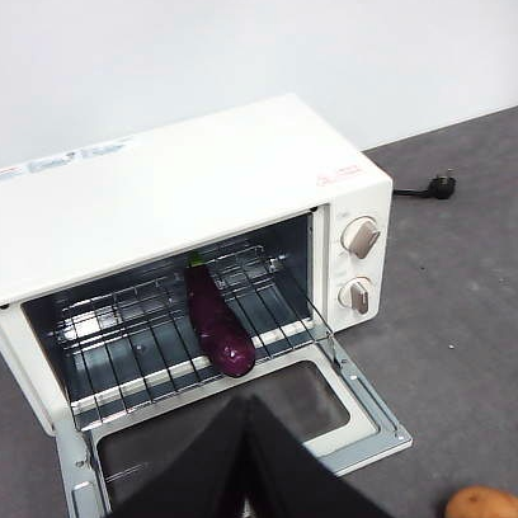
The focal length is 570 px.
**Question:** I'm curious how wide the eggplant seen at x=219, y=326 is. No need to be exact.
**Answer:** 4 centimeters

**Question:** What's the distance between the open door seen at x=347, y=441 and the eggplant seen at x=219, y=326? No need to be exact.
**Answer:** 15 centimeters

